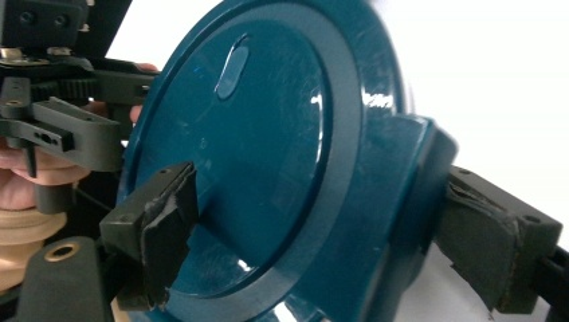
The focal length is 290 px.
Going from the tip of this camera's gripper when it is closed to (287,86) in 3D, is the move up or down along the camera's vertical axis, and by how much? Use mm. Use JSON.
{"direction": "up", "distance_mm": 31}

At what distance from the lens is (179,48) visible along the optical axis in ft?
0.474

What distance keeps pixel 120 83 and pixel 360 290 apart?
19.0cm

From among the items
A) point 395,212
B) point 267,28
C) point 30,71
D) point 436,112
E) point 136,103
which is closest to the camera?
point 395,212

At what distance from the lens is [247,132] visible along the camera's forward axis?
10.2 cm

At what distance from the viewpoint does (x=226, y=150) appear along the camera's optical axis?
0.107m

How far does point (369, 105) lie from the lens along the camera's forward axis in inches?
2.95

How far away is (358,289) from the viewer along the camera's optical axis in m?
0.065

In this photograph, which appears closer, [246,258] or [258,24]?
[246,258]

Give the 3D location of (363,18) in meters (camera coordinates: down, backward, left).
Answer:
(-0.041, -0.084, -0.023)

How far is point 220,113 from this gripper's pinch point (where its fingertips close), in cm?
4.2

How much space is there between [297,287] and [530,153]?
3.92 inches

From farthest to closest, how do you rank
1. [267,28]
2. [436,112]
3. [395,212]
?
[436,112] → [267,28] → [395,212]

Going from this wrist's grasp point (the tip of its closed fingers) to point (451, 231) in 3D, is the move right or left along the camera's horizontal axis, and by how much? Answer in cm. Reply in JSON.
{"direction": "right", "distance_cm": 3.6}

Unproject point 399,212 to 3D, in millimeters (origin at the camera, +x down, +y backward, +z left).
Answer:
(12, -65, -26)

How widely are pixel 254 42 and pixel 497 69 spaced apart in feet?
0.330

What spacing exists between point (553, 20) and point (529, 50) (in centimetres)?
1.3

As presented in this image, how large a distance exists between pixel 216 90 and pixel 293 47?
0.113 feet

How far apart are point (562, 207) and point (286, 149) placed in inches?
3.77

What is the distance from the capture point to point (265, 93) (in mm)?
101

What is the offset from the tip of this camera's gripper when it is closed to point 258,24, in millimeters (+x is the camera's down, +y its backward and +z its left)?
(-60, -1, 19)

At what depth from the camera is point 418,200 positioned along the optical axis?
67 millimetres

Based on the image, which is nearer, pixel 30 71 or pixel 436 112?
pixel 436 112

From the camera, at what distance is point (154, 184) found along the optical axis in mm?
78

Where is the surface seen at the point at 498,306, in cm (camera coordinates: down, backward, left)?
(3.2, -6.4, -4.7)

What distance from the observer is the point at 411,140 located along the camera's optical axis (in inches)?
2.59

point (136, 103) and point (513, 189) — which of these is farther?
point (136, 103)
